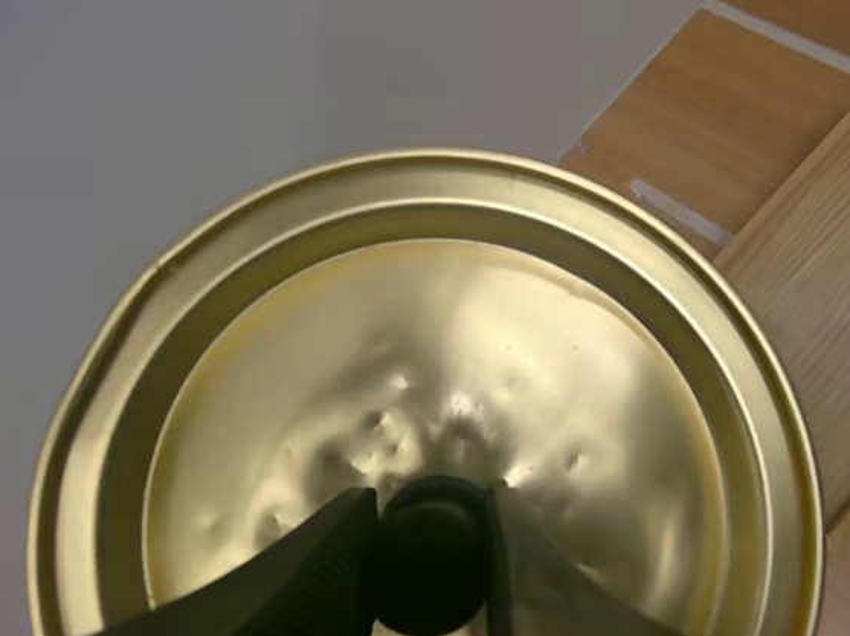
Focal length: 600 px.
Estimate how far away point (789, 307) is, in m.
0.393
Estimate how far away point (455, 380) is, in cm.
14.0
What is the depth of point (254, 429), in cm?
13.9
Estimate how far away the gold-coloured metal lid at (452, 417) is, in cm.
13.1
